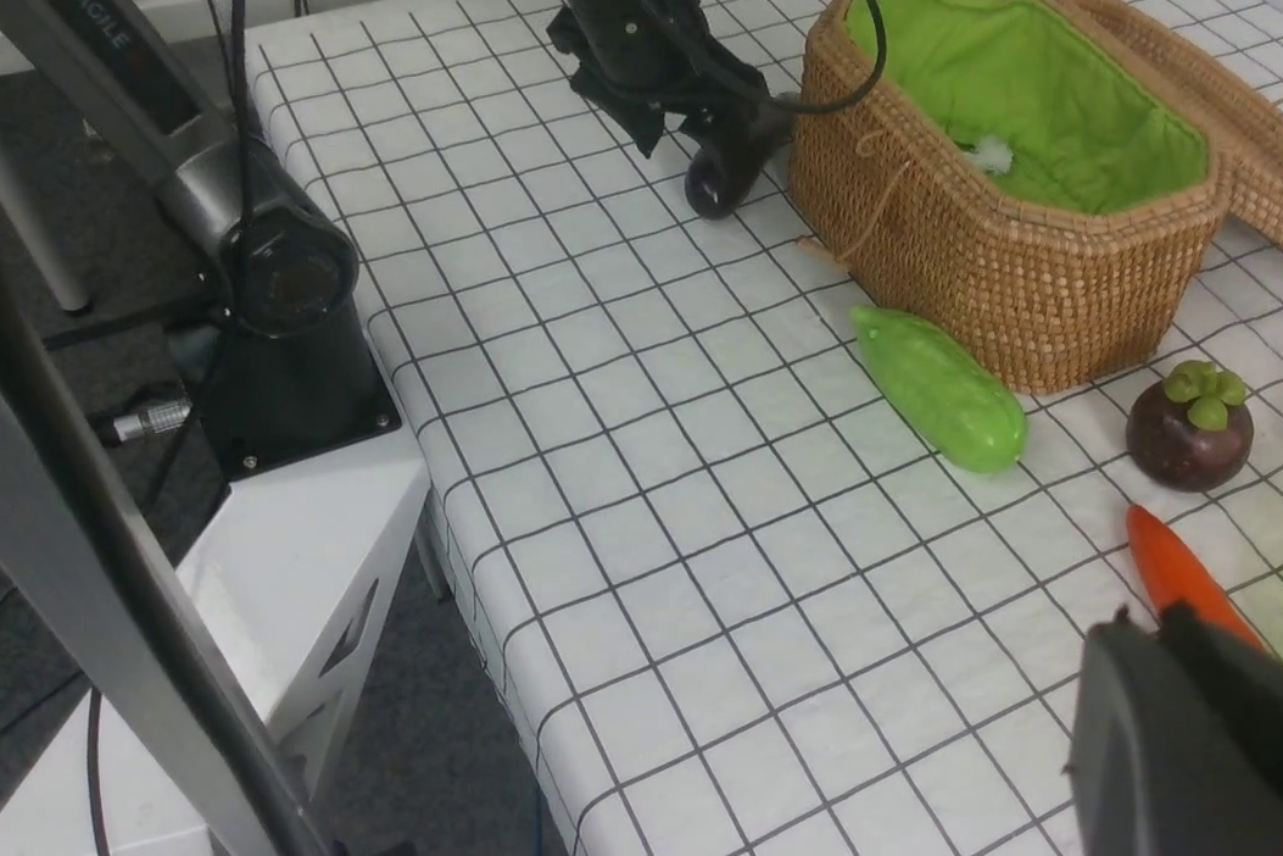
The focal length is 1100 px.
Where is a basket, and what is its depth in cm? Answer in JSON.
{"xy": [1052, 284], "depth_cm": 59.0}
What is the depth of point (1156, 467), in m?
0.61
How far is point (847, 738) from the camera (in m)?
0.51
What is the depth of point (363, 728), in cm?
130.5
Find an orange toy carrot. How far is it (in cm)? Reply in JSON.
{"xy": [1176, 579], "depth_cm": 55.1}
